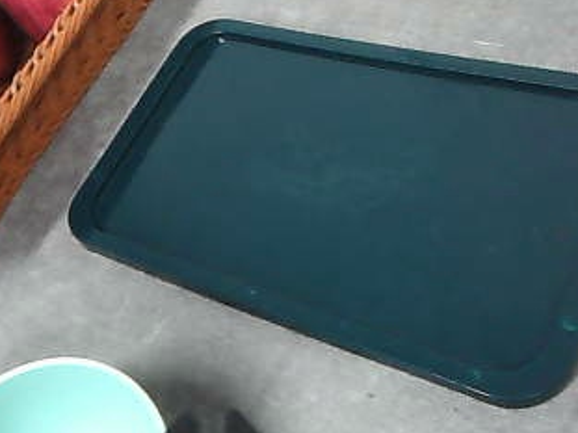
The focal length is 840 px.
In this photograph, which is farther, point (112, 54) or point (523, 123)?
point (112, 54)

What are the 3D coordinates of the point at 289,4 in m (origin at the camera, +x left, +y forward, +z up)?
(0.000, 0.500, 0.125)

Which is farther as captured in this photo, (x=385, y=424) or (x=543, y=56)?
(x=543, y=56)

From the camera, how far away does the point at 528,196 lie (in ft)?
1.252

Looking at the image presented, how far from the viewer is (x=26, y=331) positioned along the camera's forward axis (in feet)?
1.396

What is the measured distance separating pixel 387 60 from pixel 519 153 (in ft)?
0.297

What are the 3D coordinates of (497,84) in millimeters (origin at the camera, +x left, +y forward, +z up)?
(-100, 420, 64)

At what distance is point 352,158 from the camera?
42.2cm

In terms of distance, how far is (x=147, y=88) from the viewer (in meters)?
0.486

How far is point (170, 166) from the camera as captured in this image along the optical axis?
0.454 m

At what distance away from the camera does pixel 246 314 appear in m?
0.393

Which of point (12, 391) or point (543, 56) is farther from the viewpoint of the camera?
point (543, 56)

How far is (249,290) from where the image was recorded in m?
0.394

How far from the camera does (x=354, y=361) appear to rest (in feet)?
1.200

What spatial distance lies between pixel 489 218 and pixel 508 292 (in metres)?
0.038

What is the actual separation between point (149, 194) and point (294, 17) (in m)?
0.137

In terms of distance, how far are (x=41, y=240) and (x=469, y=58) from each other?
0.247 meters

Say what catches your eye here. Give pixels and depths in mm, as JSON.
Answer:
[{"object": "flat dark teal rectangular tray", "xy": [376, 196], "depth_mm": 405}, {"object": "oblong woven brown wicker basket", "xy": [32, 73], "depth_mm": 434}]
